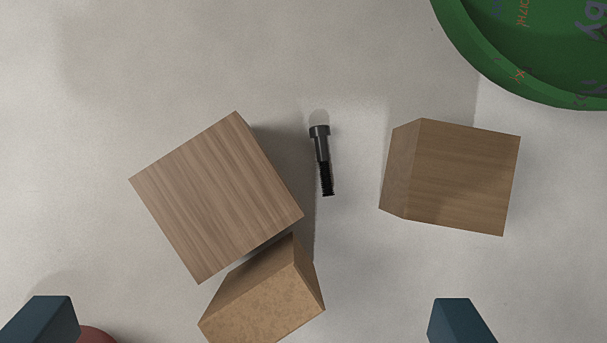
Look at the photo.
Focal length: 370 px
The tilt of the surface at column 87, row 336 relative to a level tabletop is 90°.
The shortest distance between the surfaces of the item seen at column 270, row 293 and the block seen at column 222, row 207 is 0.8 centimeters.
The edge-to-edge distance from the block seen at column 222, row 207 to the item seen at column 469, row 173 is 3.5 centimeters.
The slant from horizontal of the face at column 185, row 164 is 0°.
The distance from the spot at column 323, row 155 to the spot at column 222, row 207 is 5.4 centimeters.
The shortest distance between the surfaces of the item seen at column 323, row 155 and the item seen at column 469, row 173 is 2.1 centimeters.
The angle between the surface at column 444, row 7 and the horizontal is 86°.
